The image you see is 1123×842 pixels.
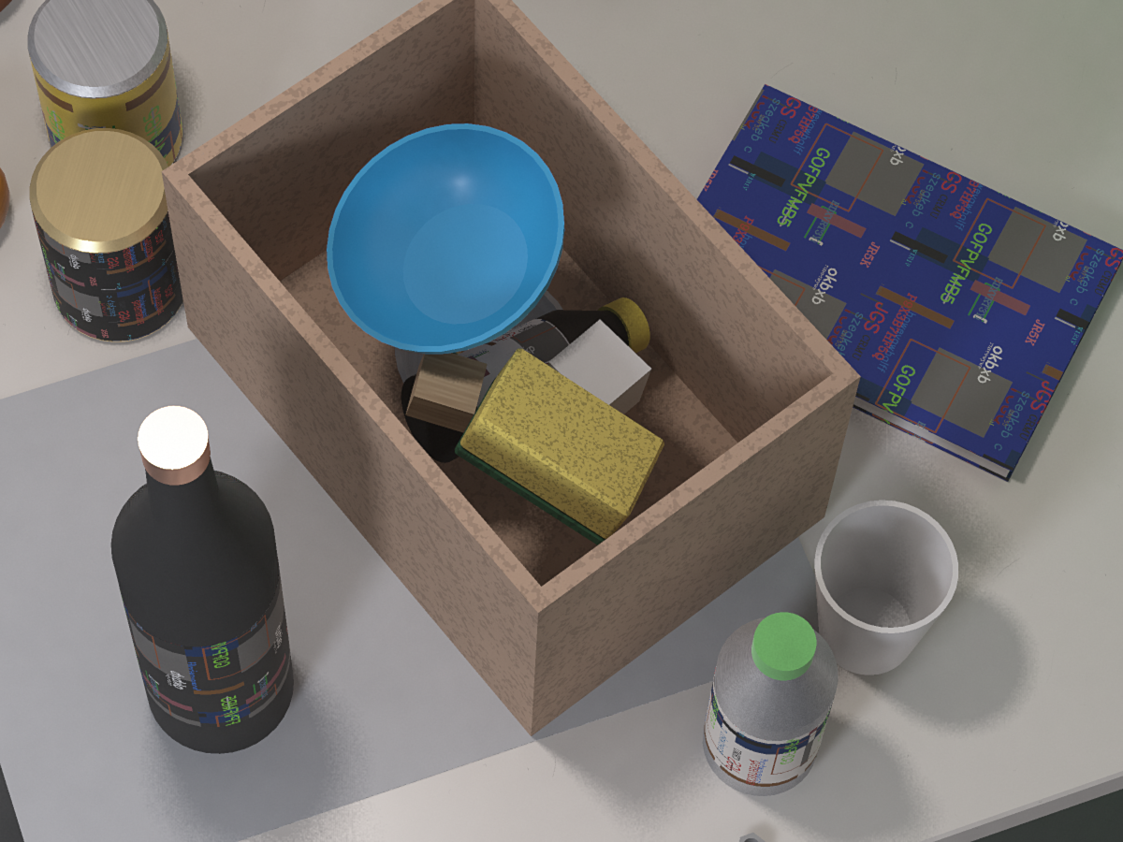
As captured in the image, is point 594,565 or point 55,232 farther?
point 55,232

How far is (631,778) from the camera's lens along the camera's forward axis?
5.390ft

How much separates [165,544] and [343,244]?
0.775 ft

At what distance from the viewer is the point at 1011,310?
5.736 ft

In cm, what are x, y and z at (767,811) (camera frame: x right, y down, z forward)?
(10.5, 20.0, 163.8)

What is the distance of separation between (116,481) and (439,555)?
8.49 inches

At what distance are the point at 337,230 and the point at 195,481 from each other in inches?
9.91

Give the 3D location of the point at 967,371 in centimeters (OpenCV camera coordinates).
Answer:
(21.9, -2.7, 173.1)

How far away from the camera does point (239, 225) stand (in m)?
1.672

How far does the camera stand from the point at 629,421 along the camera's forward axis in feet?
5.218

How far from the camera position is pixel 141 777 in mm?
1635

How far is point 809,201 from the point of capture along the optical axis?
5.820ft

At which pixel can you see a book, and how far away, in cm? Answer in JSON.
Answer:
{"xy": [912, 275], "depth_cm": 175.6}

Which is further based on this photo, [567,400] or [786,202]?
[786,202]

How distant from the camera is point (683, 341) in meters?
1.699

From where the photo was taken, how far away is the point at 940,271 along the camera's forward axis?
1.757m

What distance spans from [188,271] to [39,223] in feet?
0.264

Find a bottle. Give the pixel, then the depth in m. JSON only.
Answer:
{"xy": [769, 704], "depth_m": 1.545}

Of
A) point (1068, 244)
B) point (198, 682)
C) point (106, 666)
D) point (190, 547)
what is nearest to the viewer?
point (190, 547)
